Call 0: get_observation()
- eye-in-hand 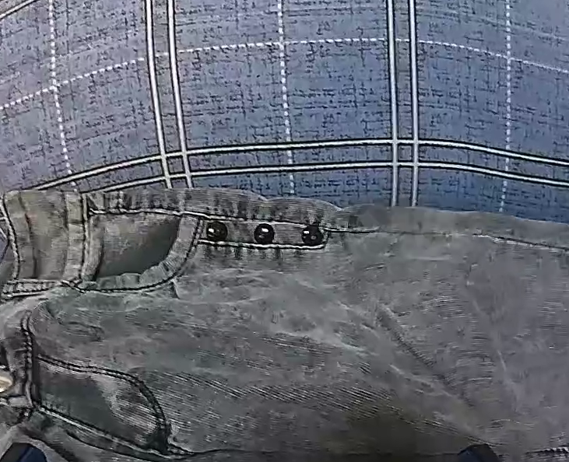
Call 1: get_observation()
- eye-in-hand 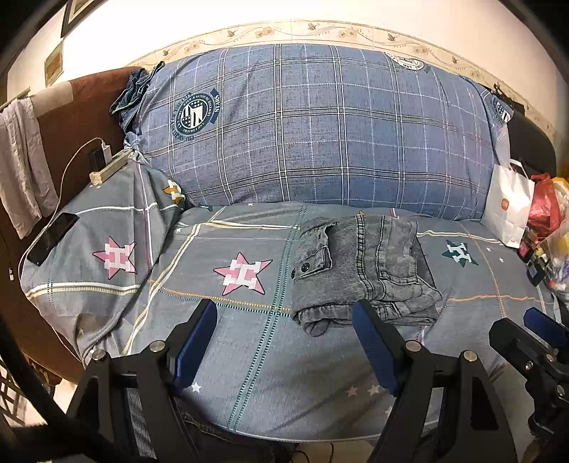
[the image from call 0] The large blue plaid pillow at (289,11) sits 10.9 inches from the camera.
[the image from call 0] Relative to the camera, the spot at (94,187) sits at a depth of 12.5 inches.
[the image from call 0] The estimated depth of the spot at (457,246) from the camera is 12.1 inches.
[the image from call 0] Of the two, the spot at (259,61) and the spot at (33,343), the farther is the spot at (259,61).
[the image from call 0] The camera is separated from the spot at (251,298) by 10.4 inches.
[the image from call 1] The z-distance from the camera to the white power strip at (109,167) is 17.5 inches.
